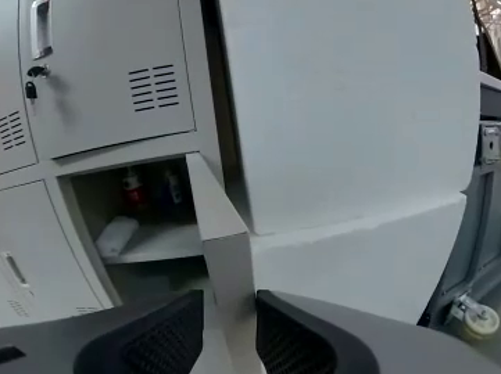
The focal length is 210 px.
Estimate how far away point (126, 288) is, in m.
0.489
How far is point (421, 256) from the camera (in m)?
0.348
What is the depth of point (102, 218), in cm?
46.9
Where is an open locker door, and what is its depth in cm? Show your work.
Pixel: (211, 232)
Edge pixels: (213, 292), (254, 284)
Span in the image = √((254 − 213)² + (292 − 284)²) = 42 px
Real span ≈ 2.1 cm
Depth = focal length × real span / span in the image = 210 × 2.1 / 42 = 10.5 cm
